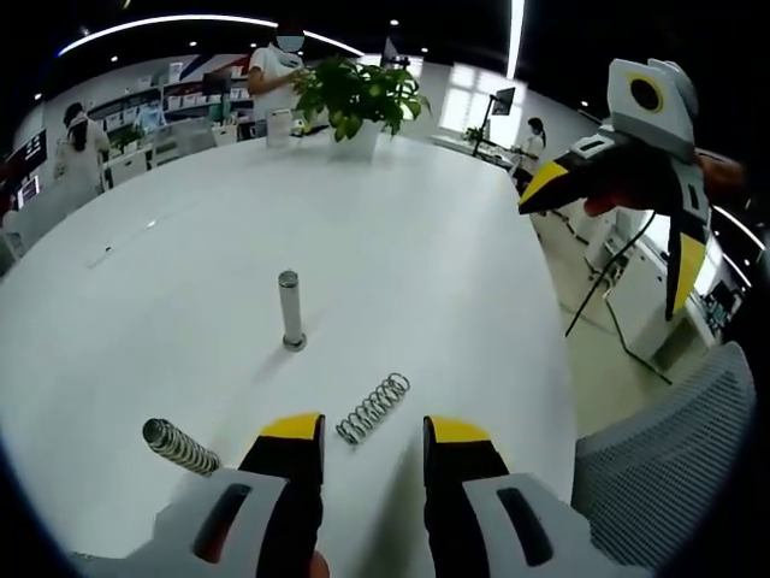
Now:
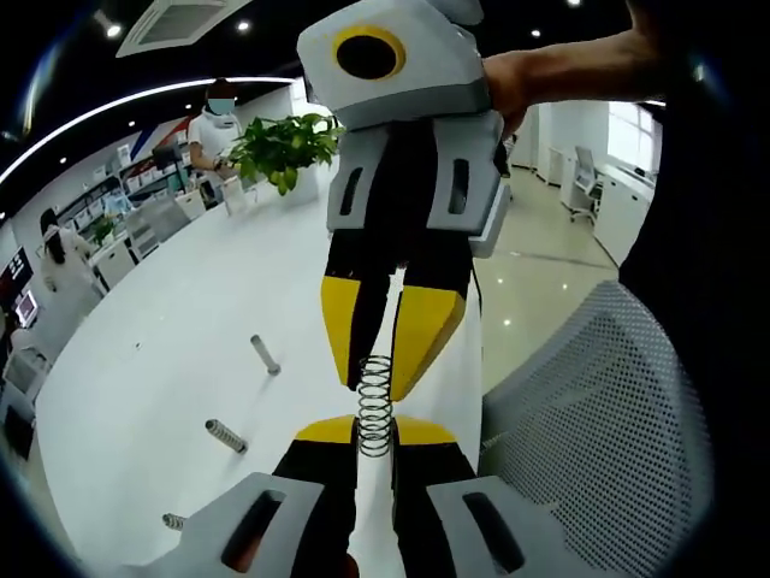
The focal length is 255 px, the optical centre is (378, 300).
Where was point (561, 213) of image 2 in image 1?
[582, 268]
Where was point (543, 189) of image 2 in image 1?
[570, 240]
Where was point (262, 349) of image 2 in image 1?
[293, 301]
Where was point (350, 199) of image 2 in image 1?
moved
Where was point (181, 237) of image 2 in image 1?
[206, 155]
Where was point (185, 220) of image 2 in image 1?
[215, 146]
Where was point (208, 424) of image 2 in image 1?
[153, 424]
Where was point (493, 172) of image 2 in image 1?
moved
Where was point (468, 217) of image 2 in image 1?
moved
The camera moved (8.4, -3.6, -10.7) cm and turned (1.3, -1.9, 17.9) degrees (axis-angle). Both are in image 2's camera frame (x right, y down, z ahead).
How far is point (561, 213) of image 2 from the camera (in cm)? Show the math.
Same point in image 1: (582, 268)
Lens distortion: too large to triangulate
Depth ~ 255.9 cm
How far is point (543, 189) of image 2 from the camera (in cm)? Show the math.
Same point in image 1: (570, 240)
Lens distortion: too large to triangulate
Depth ~ 334.5 cm
